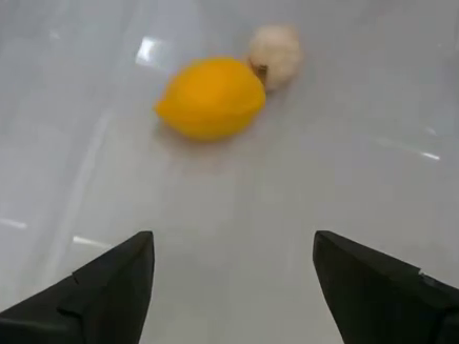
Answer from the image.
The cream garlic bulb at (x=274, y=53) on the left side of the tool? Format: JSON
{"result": false}
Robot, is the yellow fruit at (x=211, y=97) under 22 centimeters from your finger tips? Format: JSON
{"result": true}
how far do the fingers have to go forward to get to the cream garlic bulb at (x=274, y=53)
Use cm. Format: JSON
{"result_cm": 14.7}
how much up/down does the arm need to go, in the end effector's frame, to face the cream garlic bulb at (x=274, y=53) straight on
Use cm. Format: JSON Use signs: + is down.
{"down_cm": -6.6}
